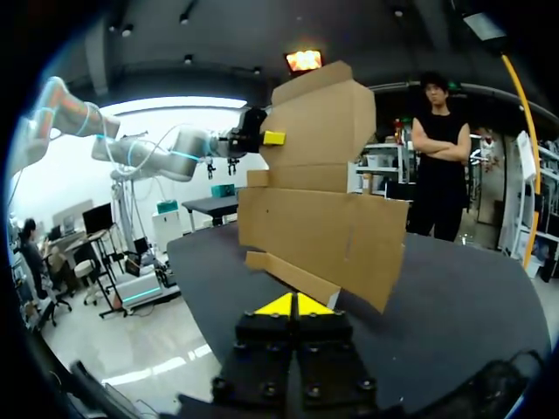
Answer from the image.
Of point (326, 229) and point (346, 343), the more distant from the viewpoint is point (326, 229).
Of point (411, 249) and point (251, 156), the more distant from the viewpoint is point (251, 156).
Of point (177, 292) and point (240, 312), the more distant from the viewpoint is point (177, 292).
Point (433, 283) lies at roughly 29 cm from the camera.
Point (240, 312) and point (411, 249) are 49 cm apart.
